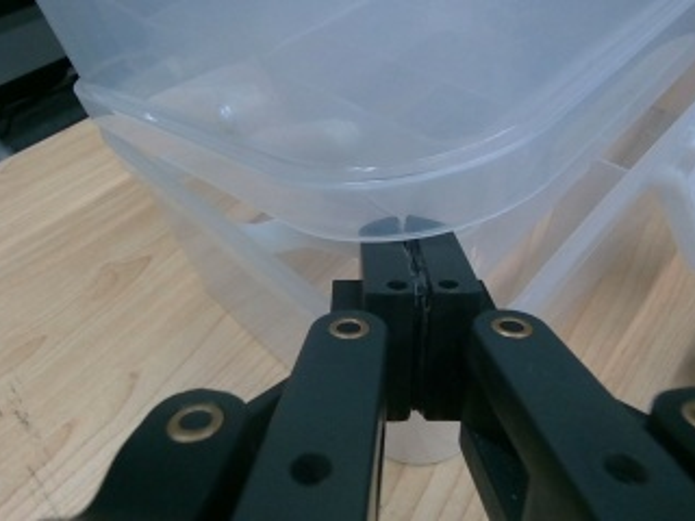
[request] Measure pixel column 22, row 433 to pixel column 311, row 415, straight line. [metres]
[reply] 0.221 m.
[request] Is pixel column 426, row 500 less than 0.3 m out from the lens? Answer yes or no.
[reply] Yes.
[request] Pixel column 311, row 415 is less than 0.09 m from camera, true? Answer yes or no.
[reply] Yes.
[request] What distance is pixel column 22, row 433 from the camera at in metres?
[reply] 0.218 m.
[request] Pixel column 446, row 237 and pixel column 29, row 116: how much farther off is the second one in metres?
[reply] 1.578 m.
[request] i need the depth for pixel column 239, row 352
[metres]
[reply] 0.233 m.
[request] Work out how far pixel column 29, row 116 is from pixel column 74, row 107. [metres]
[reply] 0.155 m.
